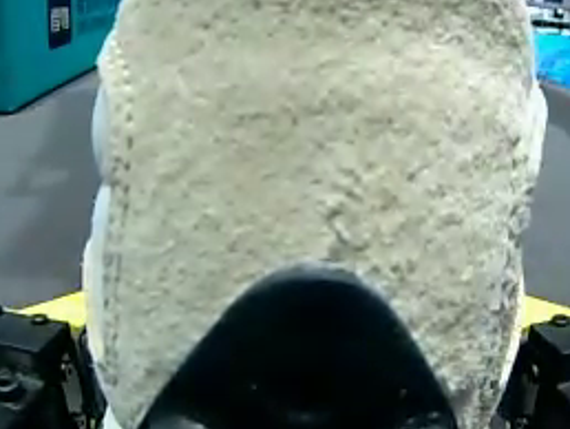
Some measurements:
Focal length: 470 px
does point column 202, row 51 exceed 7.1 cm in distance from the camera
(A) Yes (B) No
B
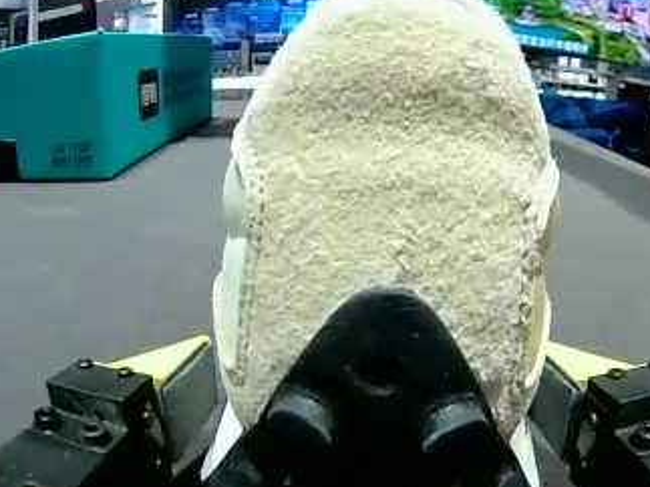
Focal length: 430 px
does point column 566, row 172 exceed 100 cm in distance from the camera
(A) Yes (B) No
B
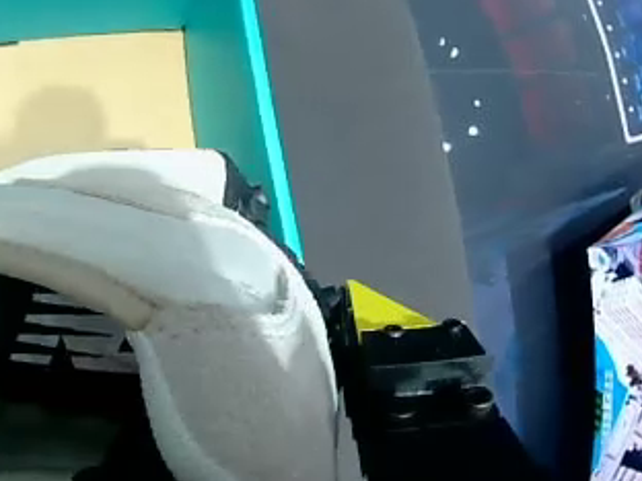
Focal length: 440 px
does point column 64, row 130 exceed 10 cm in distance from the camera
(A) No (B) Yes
B
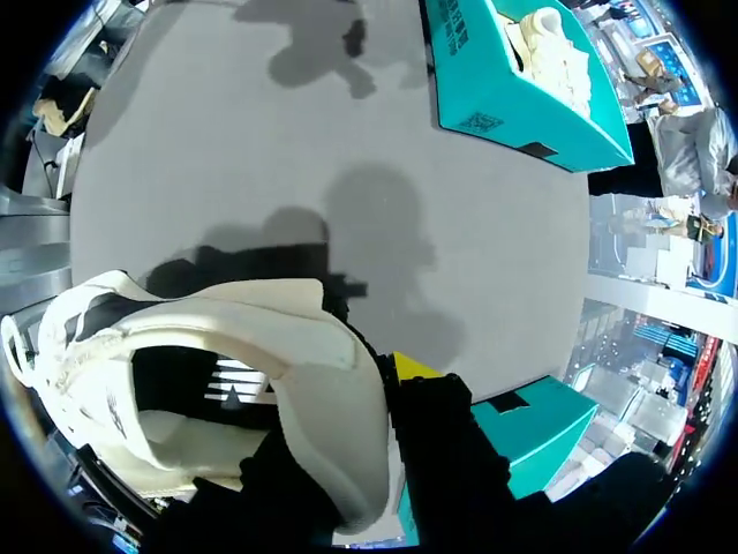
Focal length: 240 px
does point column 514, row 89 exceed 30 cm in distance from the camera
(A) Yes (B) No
B
